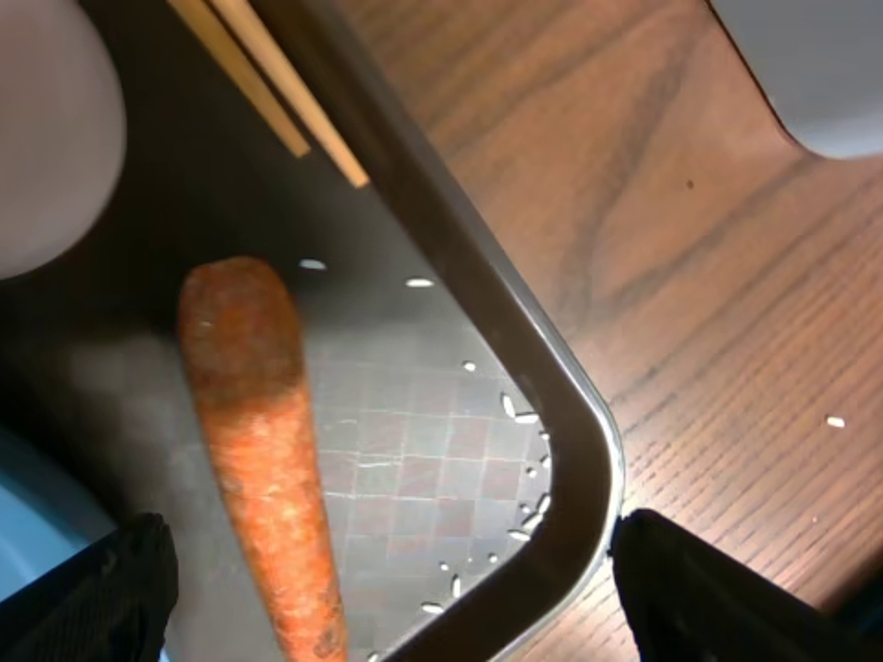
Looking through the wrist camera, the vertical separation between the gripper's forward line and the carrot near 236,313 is 2.0 centimeters up.
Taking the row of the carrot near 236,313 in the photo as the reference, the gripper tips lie below it.
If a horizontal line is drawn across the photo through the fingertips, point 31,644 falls below it.
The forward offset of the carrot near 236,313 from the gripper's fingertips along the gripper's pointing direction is 4.4 centimeters.
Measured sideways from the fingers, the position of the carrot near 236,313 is 3.2 centimeters to the left.
